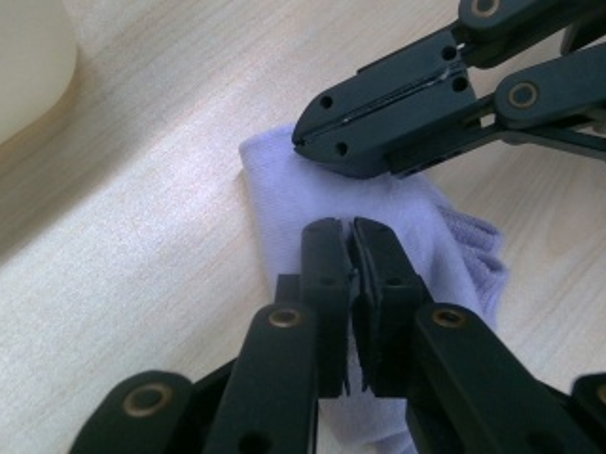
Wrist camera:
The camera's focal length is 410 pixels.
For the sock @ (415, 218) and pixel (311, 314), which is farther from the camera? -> The sock @ (415, 218).
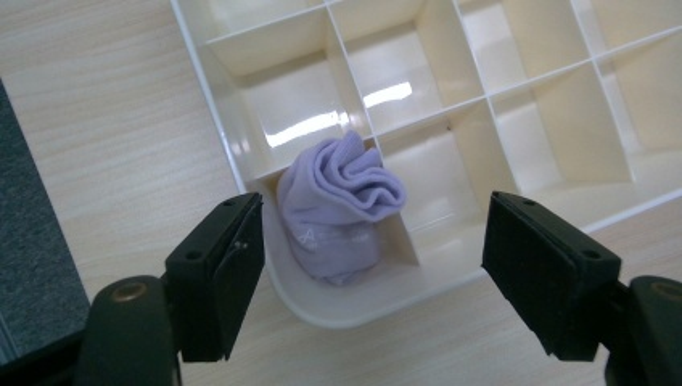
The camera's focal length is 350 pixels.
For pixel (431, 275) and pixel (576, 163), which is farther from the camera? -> Pixel (576, 163).
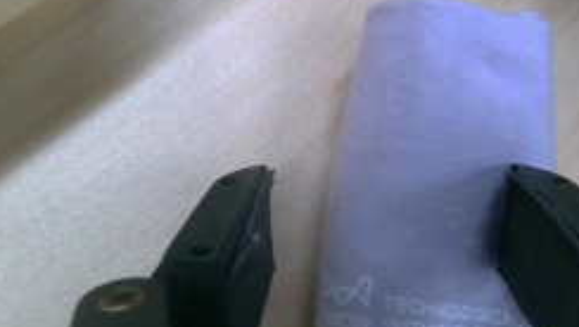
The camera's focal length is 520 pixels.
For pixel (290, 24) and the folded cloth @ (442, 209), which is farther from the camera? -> Pixel (290, 24).
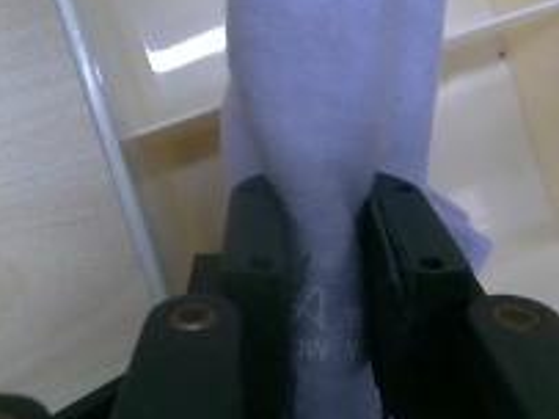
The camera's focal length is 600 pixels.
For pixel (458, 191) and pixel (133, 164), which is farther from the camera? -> Pixel (458, 191).
